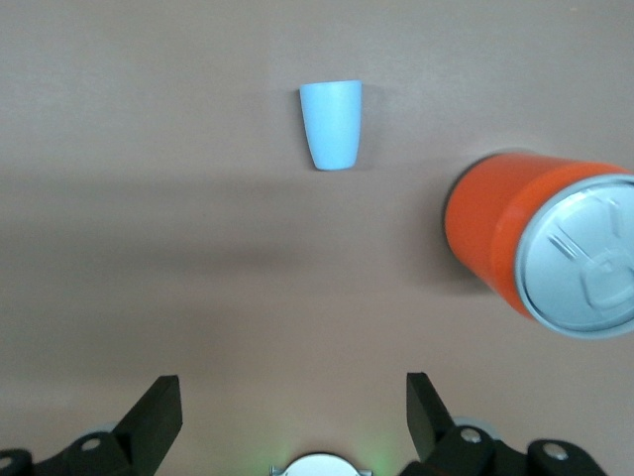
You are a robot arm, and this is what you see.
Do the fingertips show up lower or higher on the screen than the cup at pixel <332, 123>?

Lower

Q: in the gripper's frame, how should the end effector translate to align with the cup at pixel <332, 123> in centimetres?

Right by 2.9 cm, then up by 16.4 cm

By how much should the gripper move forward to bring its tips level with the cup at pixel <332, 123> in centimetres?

32.2 cm

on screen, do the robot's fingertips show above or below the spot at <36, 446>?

Above

